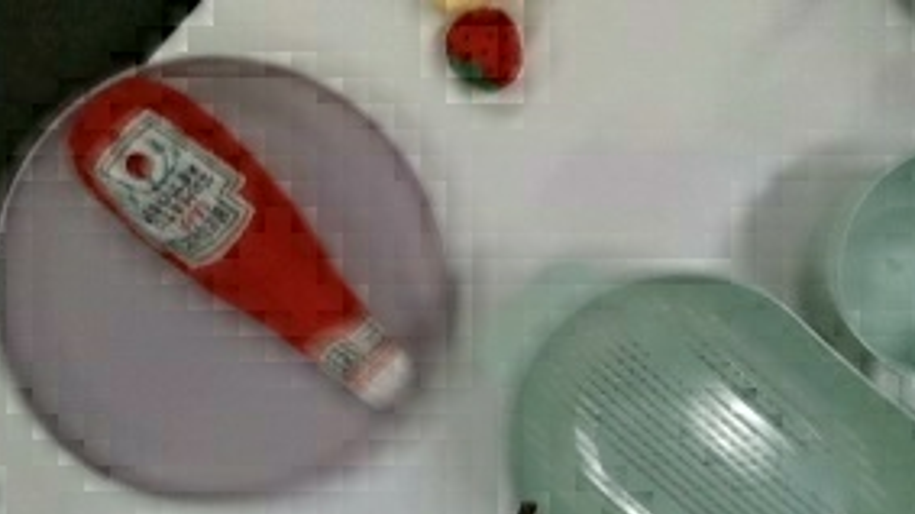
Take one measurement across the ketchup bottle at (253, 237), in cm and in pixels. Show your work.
True span ≈ 6.2 cm
Endpoints: (209, 287), (289, 198)
Span in the image = √((289 − 209)² + (287 − 198)²) = 120 px
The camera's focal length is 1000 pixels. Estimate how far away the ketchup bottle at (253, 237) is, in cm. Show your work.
Distance from the camera = focal length × true span / span in the image = 1000 × 6.2 / 120 = 51.7 cm
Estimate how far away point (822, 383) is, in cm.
54.6
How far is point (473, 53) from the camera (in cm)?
56.9
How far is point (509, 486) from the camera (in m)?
0.569
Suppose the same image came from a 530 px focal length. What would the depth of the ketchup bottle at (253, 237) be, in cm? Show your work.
Distance from the camera = focal length × true span / span in the image = 530 × 6.2 / 120 = 27.4 cm
